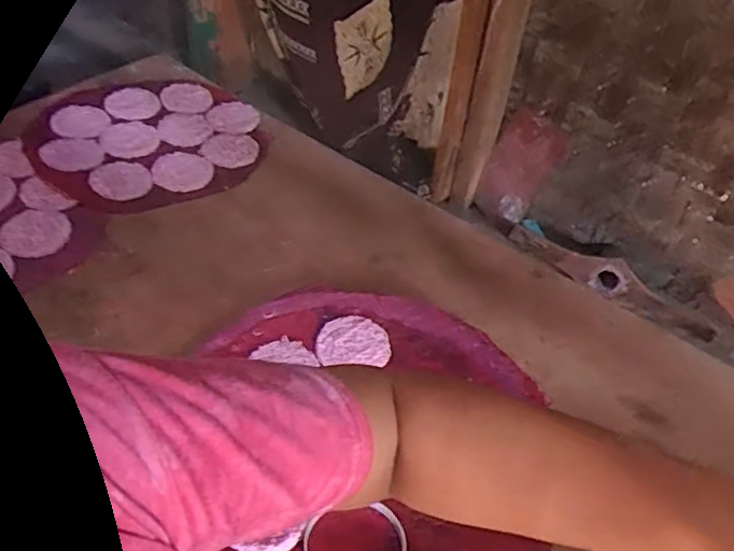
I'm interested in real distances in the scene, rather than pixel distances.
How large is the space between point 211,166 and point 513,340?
0.494 m

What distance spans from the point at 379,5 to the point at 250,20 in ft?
1.029

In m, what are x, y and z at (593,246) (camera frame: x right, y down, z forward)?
(0.357, -0.045, 1.056)

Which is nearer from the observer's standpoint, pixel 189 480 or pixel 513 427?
pixel 189 480

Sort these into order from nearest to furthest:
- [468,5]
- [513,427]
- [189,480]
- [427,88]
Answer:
[189,480], [513,427], [468,5], [427,88]

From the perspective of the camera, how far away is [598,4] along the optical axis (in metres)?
0.887

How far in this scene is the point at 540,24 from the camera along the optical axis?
3.106 ft

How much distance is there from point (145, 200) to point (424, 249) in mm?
383

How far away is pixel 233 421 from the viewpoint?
29.0 centimetres

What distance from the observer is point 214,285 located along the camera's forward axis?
2.709ft

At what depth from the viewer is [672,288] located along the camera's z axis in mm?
1014

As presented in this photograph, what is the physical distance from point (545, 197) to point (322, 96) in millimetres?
384

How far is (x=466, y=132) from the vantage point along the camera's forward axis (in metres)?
0.994

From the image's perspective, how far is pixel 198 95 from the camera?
3.576ft

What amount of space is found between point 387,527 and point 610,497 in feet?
1.054

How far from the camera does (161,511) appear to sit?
25.4 centimetres

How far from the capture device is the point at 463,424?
36.9 centimetres

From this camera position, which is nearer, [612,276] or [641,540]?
[641,540]

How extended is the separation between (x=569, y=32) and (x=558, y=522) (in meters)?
0.771

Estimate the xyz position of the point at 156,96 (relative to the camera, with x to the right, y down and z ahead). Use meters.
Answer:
(-0.336, -0.286, 1.070)

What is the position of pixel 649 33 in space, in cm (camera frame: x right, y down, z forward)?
(36.4, -31.1, 86.3)

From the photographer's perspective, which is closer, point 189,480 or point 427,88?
point 189,480

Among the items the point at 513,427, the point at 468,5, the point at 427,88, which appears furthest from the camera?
the point at 427,88
